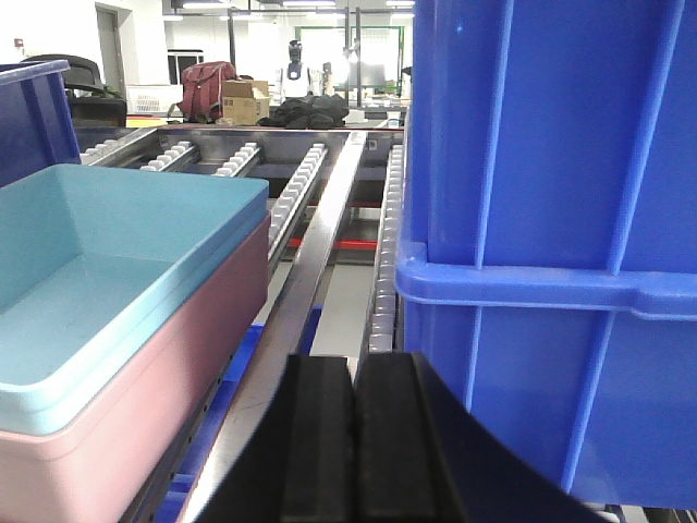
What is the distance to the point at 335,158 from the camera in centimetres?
110.0

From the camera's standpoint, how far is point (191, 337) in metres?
0.387

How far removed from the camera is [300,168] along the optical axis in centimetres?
101.7

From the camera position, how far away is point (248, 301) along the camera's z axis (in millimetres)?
494

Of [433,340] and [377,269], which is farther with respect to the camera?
[377,269]

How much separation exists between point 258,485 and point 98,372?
0.240 meters

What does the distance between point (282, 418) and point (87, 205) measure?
0.544m

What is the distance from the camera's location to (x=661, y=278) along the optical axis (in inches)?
10.45

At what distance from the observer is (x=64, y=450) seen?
26.3cm

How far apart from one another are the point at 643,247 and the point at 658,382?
82 millimetres

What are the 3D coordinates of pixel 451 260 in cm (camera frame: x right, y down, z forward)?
(5.5, 0.9, 28.4)

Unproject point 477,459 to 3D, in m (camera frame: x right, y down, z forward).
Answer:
(0.019, 0.032, 0.080)

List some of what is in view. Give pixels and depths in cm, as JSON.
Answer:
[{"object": "light blue box", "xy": [99, 241], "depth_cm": 57.7}, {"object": "pink box", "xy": [143, 372], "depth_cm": 32.9}, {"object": "steel side rail", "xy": [317, 274], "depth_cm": 61.1}, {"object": "stacked dark blue bin", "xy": [555, 196], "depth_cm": 26.5}]

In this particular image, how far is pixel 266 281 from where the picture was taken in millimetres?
538

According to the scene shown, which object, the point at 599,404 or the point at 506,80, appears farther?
the point at 599,404

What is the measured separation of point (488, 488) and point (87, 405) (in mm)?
256

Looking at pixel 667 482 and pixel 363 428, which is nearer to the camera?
pixel 363 428

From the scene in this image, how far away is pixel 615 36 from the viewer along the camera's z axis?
23.1 cm
